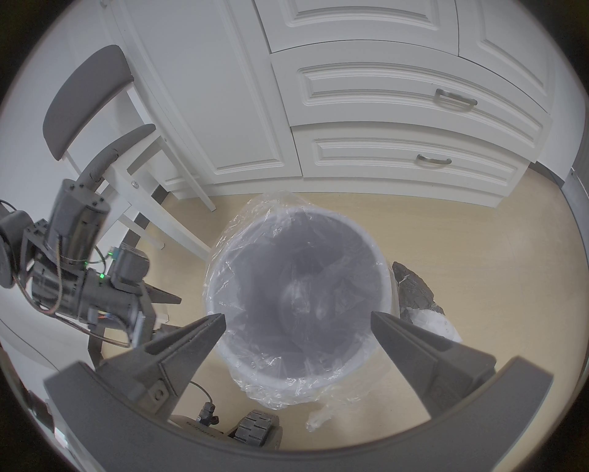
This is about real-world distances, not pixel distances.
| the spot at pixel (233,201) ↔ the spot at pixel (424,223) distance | 731 mm |
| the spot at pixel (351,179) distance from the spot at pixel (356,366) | 497 mm |
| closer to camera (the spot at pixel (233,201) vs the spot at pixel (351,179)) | the spot at pixel (351,179) |
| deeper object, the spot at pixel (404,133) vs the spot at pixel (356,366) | the spot at pixel (404,133) |
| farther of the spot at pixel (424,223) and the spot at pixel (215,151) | the spot at pixel (215,151) |
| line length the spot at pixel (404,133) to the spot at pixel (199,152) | 651 mm |
